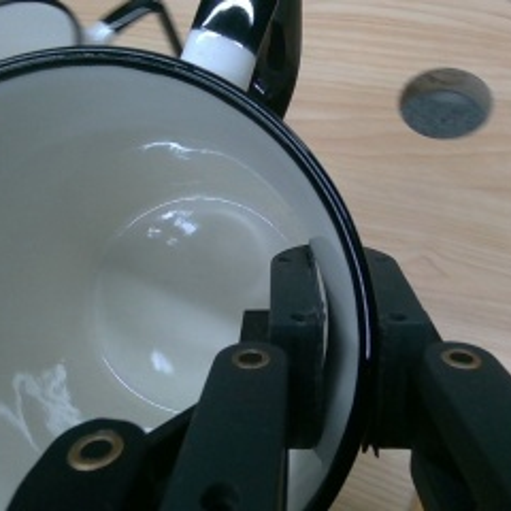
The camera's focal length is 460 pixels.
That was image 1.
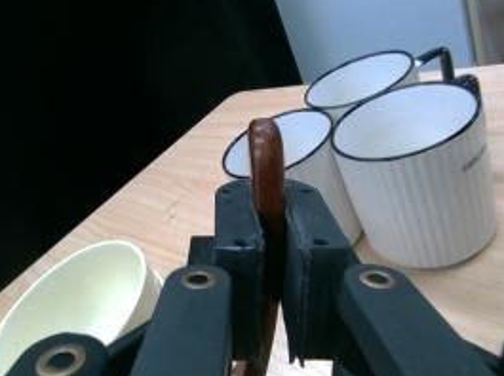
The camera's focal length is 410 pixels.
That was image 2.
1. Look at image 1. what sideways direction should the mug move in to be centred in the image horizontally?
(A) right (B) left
(A)
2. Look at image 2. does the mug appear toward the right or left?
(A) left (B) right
(B)
